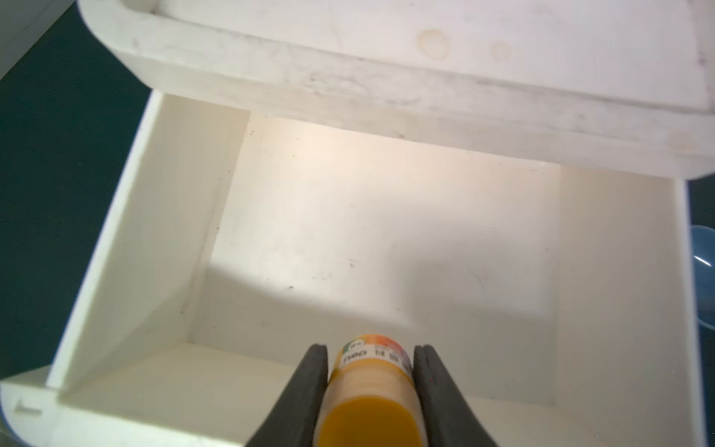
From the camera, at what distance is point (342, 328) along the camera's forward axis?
156 mm

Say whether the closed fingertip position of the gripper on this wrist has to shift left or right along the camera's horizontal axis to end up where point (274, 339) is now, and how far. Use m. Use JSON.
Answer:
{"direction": "left", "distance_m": 0.053}

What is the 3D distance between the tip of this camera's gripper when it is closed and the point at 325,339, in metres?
0.07

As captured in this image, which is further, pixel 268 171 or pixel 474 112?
pixel 268 171

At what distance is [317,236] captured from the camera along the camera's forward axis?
6.49 inches

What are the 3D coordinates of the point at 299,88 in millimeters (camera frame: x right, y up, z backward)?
(-21, 42, -87)

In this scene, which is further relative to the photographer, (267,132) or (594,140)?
(267,132)

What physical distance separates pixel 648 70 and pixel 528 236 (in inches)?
3.77

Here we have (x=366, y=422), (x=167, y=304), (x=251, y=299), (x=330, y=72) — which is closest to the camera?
(x=366, y=422)

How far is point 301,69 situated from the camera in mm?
87

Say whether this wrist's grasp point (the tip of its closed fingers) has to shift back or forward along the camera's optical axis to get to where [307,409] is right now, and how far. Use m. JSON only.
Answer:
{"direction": "back", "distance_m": 0.030}

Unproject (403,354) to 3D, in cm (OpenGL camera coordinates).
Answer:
(1.5, -4.3, -8.6)

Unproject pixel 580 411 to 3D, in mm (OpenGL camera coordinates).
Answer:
(126, -102, -144)

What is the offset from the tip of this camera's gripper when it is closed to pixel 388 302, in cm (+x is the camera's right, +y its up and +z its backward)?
(1.7, 0.2, -6.5)

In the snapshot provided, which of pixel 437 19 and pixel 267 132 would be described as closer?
pixel 437 19

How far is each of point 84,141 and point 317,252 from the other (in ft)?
0.64

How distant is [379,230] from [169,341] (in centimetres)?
13.4

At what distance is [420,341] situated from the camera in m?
0.16

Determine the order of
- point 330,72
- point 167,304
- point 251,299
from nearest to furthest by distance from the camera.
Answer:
point 330,72, point 167,304, point 251,299

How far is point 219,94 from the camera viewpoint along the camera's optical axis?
0.10 m

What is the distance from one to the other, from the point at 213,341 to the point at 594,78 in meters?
0.23

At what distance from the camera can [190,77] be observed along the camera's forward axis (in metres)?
0.09

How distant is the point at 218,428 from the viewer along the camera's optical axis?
9.3cm

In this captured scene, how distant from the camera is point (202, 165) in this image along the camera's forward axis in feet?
0.46

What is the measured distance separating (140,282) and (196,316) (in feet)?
0.16

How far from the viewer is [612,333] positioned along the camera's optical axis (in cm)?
13.6

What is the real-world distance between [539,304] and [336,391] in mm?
158
